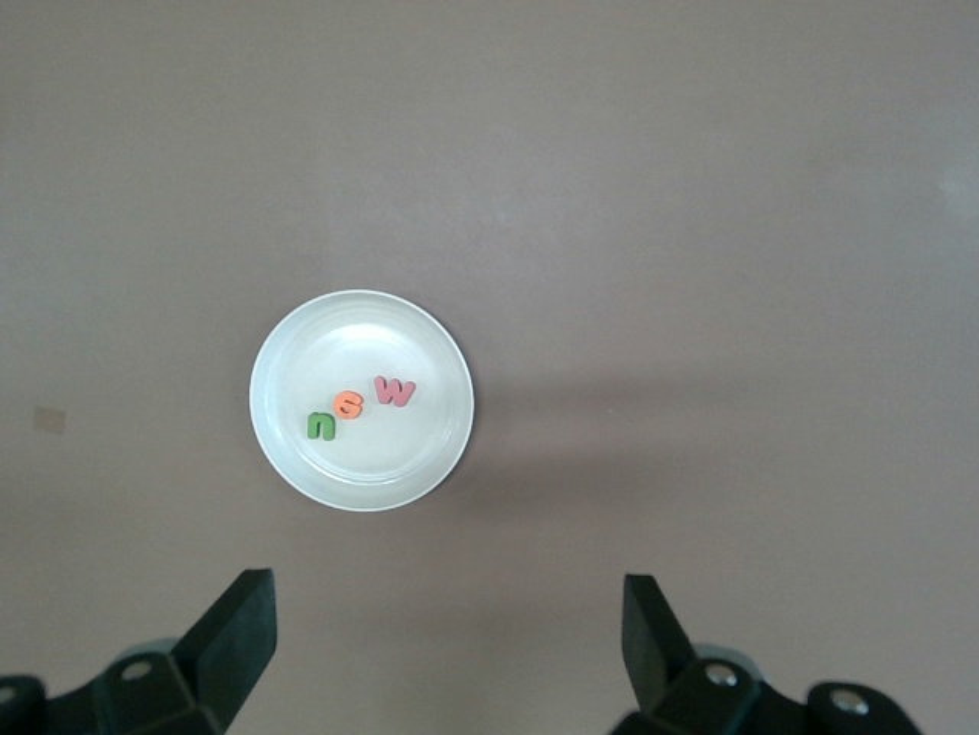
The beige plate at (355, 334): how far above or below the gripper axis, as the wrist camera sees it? 0.048 meters up
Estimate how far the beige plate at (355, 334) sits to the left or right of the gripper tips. 0.109 meters left
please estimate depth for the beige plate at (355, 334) 0.533 meters
